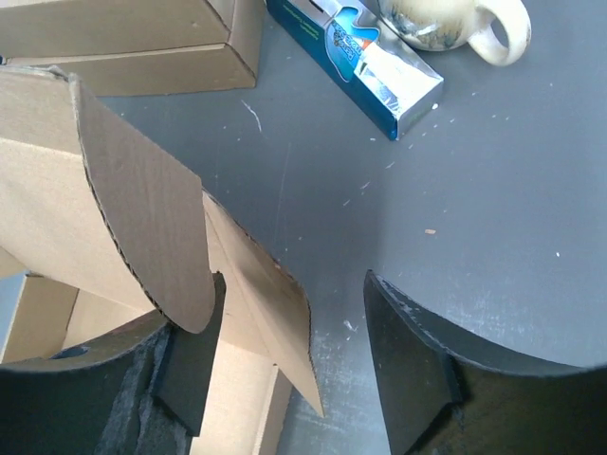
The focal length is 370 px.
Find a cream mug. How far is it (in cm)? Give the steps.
Pixel: (446, 19)
Edge pixels: (395, 33), (530, 33)
Span in the image = 530 - 395 = 135 px
Physical span ≈ 9.4 cm
Distance from the camera = focal length · physical span / span in the image = 370 · 9.4 / 135 = 25.8 cm
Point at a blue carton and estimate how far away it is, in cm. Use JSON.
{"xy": [365, 52], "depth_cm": 29.6}
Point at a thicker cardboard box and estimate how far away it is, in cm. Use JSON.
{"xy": [123, 38], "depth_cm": 31.5}
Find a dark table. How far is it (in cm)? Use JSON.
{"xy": [493, 171], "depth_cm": 30.0}
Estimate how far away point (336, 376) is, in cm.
31.6
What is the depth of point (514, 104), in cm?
30.2
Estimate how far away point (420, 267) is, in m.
0.307
